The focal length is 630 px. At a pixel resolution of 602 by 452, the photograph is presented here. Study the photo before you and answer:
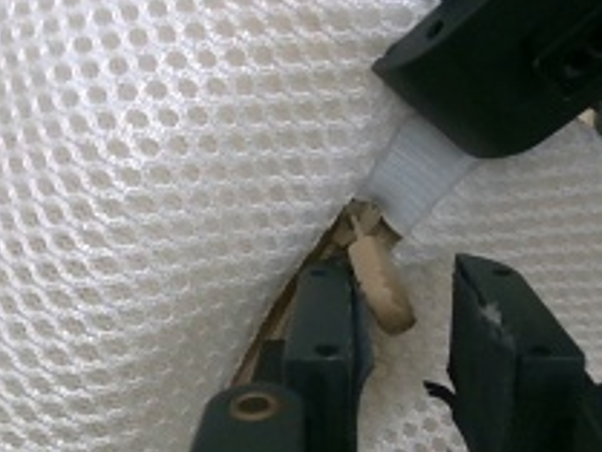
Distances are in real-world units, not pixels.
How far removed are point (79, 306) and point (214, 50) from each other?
0.156 feet

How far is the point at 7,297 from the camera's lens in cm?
10.9

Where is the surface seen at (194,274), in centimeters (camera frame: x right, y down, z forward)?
(-1.8, 0.9, 11.0)

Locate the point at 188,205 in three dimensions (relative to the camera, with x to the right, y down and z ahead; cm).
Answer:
(-1.8, -0.3, 10.5)

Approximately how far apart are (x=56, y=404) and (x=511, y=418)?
78 mm

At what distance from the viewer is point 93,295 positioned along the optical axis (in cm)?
10.7

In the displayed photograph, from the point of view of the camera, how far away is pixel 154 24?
0.102 meters

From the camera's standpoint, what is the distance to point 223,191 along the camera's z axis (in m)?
0.106

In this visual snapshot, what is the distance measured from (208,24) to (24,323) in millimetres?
58

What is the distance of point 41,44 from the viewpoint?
108 millimetres

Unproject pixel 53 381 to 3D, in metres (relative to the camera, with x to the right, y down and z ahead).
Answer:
(-0.042, 0.027, 0.109)

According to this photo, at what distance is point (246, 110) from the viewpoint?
0.102 metres

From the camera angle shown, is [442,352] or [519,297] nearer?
[519,297]

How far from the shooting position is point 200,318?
0.114 m

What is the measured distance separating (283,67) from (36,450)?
0.239 feet

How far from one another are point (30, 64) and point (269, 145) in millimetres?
42

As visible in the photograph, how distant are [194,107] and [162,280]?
0.096 ft

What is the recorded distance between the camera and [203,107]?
10.1 cm

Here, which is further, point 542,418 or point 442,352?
point 442,352

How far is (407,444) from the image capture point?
0.122 metres
